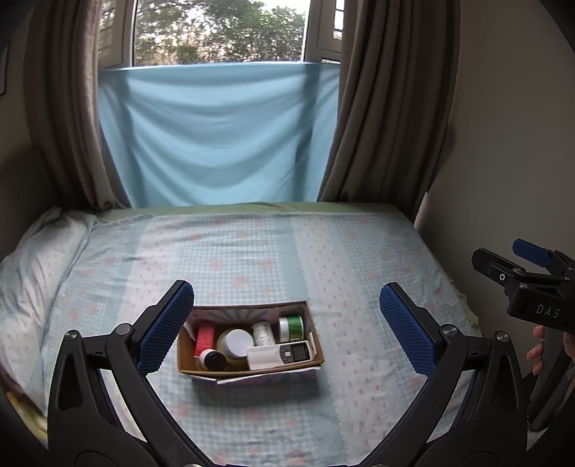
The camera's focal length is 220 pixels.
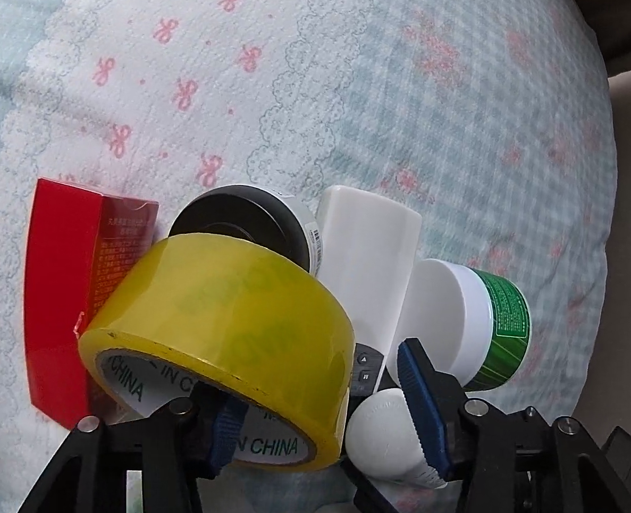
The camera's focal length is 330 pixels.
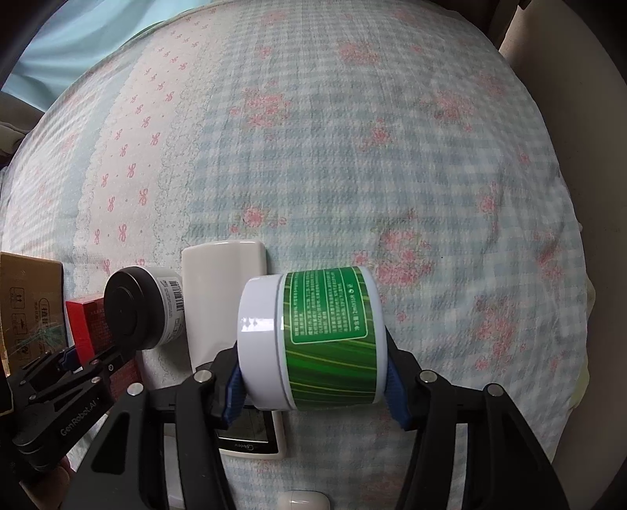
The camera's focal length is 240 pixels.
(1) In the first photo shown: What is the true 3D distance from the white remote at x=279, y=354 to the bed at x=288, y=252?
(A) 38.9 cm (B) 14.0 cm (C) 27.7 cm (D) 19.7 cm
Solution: (A) 38.9 cm
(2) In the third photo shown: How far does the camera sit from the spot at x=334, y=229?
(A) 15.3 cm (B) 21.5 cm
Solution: (A) 15.3 cm
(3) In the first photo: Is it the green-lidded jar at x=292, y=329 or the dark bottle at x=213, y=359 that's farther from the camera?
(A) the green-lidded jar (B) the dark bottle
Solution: (A) the green-lidded jar
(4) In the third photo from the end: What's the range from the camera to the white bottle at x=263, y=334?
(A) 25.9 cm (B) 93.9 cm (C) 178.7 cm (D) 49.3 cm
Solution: (D) 49.3 cm
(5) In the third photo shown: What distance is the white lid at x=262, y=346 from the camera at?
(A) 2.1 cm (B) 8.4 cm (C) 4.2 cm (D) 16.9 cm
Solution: (B) 8.4 cm
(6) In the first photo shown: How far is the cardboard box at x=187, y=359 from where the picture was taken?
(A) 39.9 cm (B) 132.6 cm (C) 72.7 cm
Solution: (A) 39.9 cm
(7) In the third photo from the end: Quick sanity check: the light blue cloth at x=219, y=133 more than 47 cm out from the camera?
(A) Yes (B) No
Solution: (A) Yes
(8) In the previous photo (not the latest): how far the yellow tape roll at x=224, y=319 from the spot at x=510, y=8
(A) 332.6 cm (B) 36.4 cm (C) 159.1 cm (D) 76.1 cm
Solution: (B) 36.4 cm
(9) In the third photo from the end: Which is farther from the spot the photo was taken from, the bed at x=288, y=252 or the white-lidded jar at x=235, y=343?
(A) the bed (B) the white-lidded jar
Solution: (A) the bed
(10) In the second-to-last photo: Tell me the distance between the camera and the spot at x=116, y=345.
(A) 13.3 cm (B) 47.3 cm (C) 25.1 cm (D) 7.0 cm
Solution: (D) 7.0 cm
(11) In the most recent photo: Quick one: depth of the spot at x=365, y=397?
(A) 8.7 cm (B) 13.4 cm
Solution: (A) 8.7 cm
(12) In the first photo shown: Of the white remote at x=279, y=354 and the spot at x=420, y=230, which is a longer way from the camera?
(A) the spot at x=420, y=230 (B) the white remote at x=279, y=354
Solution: (A) the spot at x=420, y=230
